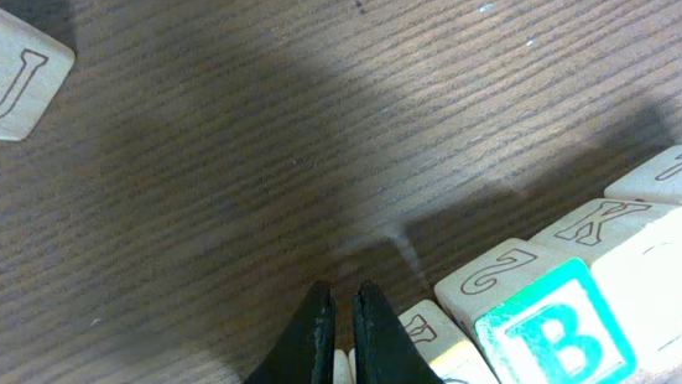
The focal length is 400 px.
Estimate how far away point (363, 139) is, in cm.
11.8
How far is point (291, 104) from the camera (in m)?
0.117
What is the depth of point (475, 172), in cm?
12.0
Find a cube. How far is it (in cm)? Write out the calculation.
Position in the image: (520, 295)
Edges: (486, 357), (597, 289)
Size in the image = √((597 − 486)² + (357 − 289)²) = 130 px
Actual size ≈ 3.0 cm
Depth = focal length × actual size ÷ size in the image = 400 × 3.0 ÷ 130 = 9.2 cm
